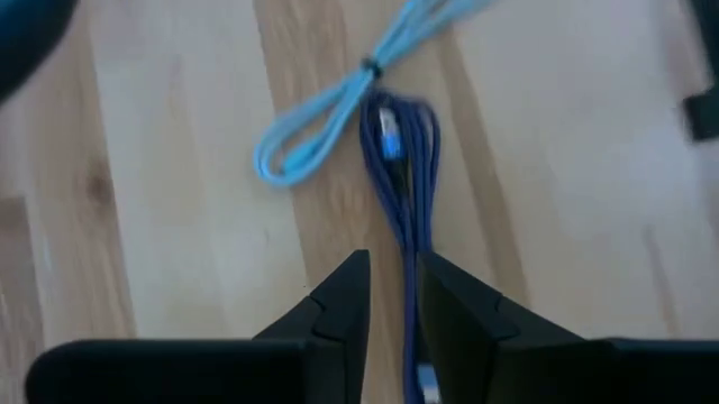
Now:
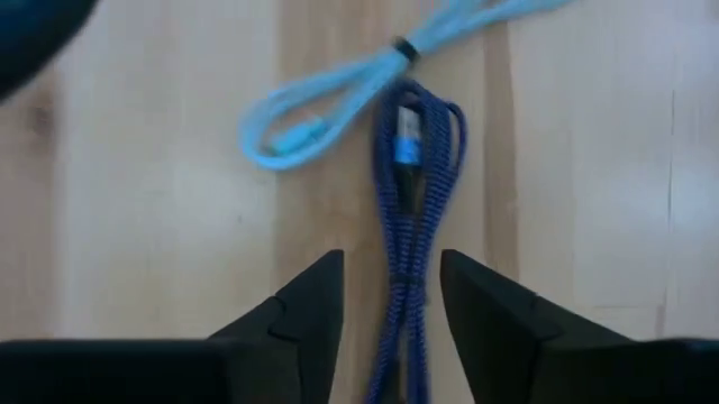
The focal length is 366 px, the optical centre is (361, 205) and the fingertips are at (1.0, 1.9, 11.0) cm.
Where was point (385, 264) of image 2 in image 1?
[398, 257]
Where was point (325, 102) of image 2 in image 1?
[318, 123]
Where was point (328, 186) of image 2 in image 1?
[335, 192]
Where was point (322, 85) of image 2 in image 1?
[314, 108]
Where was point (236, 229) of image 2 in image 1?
[266, 244]
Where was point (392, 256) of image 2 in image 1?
[401, 242]
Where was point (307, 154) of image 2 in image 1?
[311, 166]
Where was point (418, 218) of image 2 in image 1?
[413, 202]
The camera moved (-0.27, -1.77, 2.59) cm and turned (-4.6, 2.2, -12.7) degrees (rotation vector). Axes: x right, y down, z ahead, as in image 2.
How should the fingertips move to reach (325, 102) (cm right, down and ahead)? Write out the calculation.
In image 1: (318, 123)
Lens distortion: small
With the camera's turn undone = (318, 123) rotated by (4.6, -2.2, 12.7) degrees = (326, 82)
Disparity in y = 82 - 102 = -20 px
Pixels from centre = 82 - 205 = -123 px
Depth = (focal length × move down - pixels from centre × move ahead) / disparity = (366 × (-1.77) - (-123) × 2.59) / (-20) = (-647.82 - (-318.57)) / (-20) = -329.25 / (-20) = 16.5 cm
Right of the camera = (x - centre x) × depth / focal length = (325 - 361) × 16.5 / 366 = -1.6 cm
Down from the camera = (y - centre y) × depth / focal length = (102 - 205) × 16.5 / 366 = -4.6 cm
From the fingertips = (right, down, depth) - fingertips = (-1.6, -4.6, 16.5) - (1.0, 1.9, 11.0) = (-2.6, -6.5, 5.5) cm
Is that point where the fingertips would close? no
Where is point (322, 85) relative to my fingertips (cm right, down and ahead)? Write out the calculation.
In image 1: (314, 108)
Lens distortion: small
With the camera's turn undone = (314, 108) rotated by (4.6, -2.2, 12.7) degrees = (325, 66)
Disparity in y = 66 - 85 = -19 px
Pixels from centre = 66 - 205 = -139 px
Depth = (focal length × move down - pixels from centre × move ahead) / disparity = (366 × (-1.77) - (-139) × 2.59) / (-19) = (-647.82 - (-360.01)) / (-19) = -287.81 / (-19) = 15.1 cm
Right of the camera = (x - centre x) × depth / focal length = (322 - 361) × 15.1 / 366 = -1.6 cm
Down from the camera = (y - centre y) × depth / focal length = (85 - 205) × 15.1 / 366 = -5.0 cm
From the fingertips = (right, down, depth) - fingertips = (-1.6, -5.0, 15.1) - (1.0, 1.9, 11.0) = (-2.6, -6.9, 4.1) cm
Is that point where the fingertips would close? no
